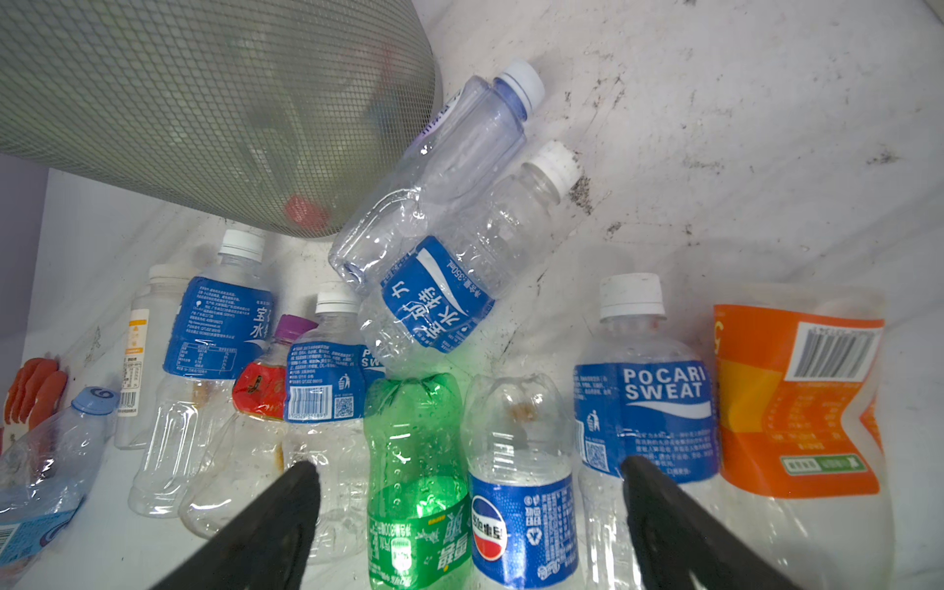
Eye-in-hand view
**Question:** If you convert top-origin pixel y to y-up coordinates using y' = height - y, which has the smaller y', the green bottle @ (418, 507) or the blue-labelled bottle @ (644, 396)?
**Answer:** the green bottle

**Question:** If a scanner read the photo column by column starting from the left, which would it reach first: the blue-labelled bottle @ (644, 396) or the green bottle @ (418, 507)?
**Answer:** the green bottle

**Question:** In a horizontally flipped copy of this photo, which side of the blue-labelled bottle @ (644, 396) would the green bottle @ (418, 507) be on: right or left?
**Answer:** right

